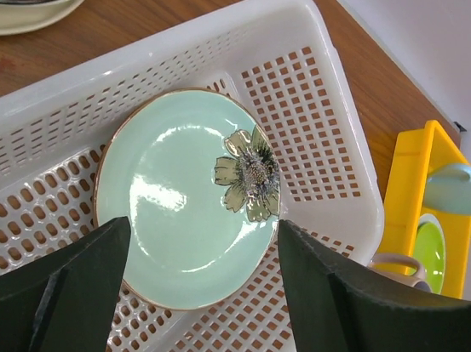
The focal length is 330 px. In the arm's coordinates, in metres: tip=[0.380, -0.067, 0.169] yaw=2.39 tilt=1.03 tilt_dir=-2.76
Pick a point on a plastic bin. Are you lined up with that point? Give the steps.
Plastic bin: pixel (21, 153)
Going straight down, the gripper lands at: (107, 210)
Gap right in the picture ≈ -0.061 m
Gap up in the picture ≈ 0.037 m
Picture right, in the arm's axes = (cos(yaw), sin(yaw)) = (cos(2.39), sin(2.39)) = (-0.731, 0.683)
Picture up, in the arm's axes = (-sin(yaw), cos(yaw)) = (-0.683, -0.731)
Move = gap right * picture right + gap up * picture up = -0.061 * (-0.731, 0.683) + 0.037 * (-0.683, -0.731) = (0.019, -0.069) m
Target = tip + move = (0.380, -0.067) + (0.019, -0.069) = (0.399, -0.136) m
Length of the move = sqrt(0.019^2 + (-0.069)^2) = 0.072 m
Lined up (within 0.02 m)? 0.072 >= 0.02, so no
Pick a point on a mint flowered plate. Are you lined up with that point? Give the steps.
Mint flowered plate: pixel (190, 167)
Going straight down, the gripper lands at: (107, 210)
Gap right in the picture ≈ 0.082 m
Gap up in the picture ≈ 0.037 m
Picture right, in the arm's axes = (cos(yaw), sin(yaw)) = (cos(2.39), sin(2.39)) = (-0.731, 0.683)
Picture up, in the arm's axes = (-sin(yaw), cos(yaw)) = (-0.683, -0.731)
Move = gap right * picture right + gap up * picture up = 0.082 * (-0.731, 0.683) + 0.037 * (-0.683, -0.731) = (-0.085, 0.029) m
Target = tip + move = (0.380, -0.067) + (-0.085, 0.029) = (0.295, -0.038) m
Length of the move = sqrt((-0.085)^2 + 0.029^2) = 0.090 m
Lined up (within 0.02 m)? 0.090 >= 0.02, so no
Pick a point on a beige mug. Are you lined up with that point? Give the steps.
Beige mug: pixel (399, 259)
Going straight down, the gripper lands at: (107, 210)
Gap right in the picture ≈ 0.385 m
Gap up in the picture ≈ -0.078 m
Picture right, in the arm's axes = (cos(yaw), sin(yaw)) = (cos(2.39), sin(2.39)) = (-0.731, 0.683)
Picture up, in the arm's axes = (-sin(yaw), cos(yaw)) = (-0.683, -0.731)
Move = gap right * picture right + gap up * picture up = 0.385 * (-0.731, 0.683) + (-0.078) * (-0.683, -0.731) = (-0.228, 0.320) m
Target = tip + move = (0.380, -0.067) + (-0.228, 0.320) = (0.152, 0.253) m
Length of the move = sqrt((-0.228)^2 + 0.320^2) = 0.393 m
Lined up (within 0.02 m)? 0.393 >= 0.02, so no
